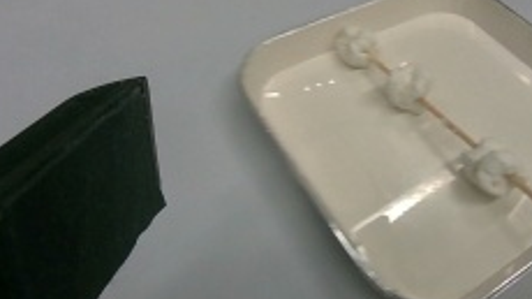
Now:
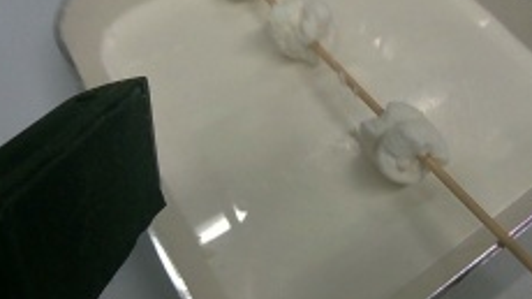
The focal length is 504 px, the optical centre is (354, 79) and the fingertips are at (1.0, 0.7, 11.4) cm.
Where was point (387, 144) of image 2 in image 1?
[485, 166]
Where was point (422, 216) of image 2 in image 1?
[508, 221]
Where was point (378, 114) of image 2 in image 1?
[473, 147]
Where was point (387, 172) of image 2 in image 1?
[485, 186]
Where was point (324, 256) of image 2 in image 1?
[441, 246]
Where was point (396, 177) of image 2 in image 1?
[492, 190]
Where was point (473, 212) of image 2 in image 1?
out of view
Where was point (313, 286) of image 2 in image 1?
[436, 266]
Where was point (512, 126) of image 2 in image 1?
out of view
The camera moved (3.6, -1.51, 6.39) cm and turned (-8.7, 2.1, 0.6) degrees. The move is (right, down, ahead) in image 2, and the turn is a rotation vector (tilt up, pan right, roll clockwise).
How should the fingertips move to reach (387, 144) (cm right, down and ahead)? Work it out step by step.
Same point in image 1: (485, 166)
Lens distortion: small
With the camera's turn undone = (485, 166) rotated by (8.7, -2.1, -0.6) degrees = (464, 87)
Shift in x = 464 - 387 = 77 px
Pixels from centre = 464 - 354 = 110 px
Depth = (focal length * move right - pixels from centre * move ahead) / shift = (504 * 3.6 - 110 * 6.39) / 77 = (1814.4 - 702.9) / 77 = 1111.5 / 77 = 14.4 cm
Right of the camera = (x - centre x) * depth / focal length = (387 - 354) * 14.4 / 504 = 0.9 cm
Down from the camera = (y - centre y) * depth / focal length = (144 - 79) * 14.4 / 504 = 1.9 cm
From the fingertips = (right, down, depth) - fingertips = (0.9, 1.9, 14.4) - (1.0, 0.7, 11.4) = (-0.1, 1.2, 3.0) cm
Would the fingertips close on that exact spot? no
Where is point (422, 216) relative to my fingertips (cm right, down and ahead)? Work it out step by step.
Same point in image 1: (508, 221)
Lens distortion: small
With the camera's turn undone = (508, 221) rotated by (8.7, -2.1, -0.6) degrees = (485, 139)
Shift in y = 139 - 216 = -77 px
Pixels from centre = 139 - 79 = 60 px
Depth = (focal length * move down - pixels from centre * move ahead) / shift = (504 * (-1.51) - 60 * 6.39) / (-77) = (-761.04 - 383.4) / (-77) = -1144.44 / (-77) = 14.9 cm
Right of the camera = (x - centre x) * depth / focal length = (422 - 354) * 14.9 / 504 = 2.0 cm
Down from the camera = (y - centre y) * depth / focal length = (216 - 79) * 14.9 / 504 = 4.1 cm
From the fingertips = (right, down, depth) - fingertips = (2.0, 4.1, 14.9) - (1.0, 0.7, 11.4) = (1.0, 3.4, 3.5) cm
Would the fingertips close on that exact spot? no
